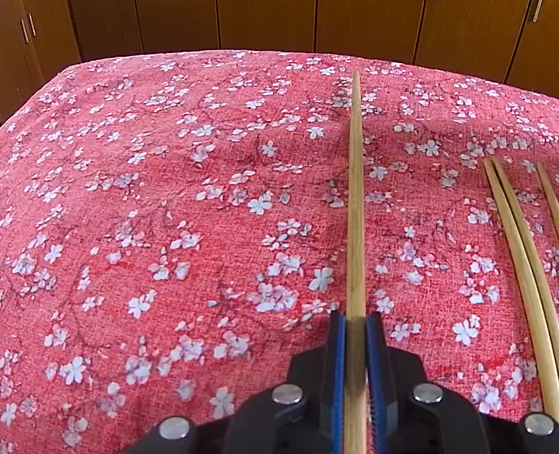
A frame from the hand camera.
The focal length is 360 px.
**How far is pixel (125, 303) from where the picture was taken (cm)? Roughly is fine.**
14 cm

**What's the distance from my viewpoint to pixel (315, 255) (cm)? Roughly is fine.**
15 cm

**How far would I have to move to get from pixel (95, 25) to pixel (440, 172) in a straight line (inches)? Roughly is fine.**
67 in

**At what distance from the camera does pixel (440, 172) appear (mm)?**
174 mm

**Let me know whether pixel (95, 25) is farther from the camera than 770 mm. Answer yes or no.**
Yes

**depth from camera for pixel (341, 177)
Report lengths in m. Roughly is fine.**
0.17 m

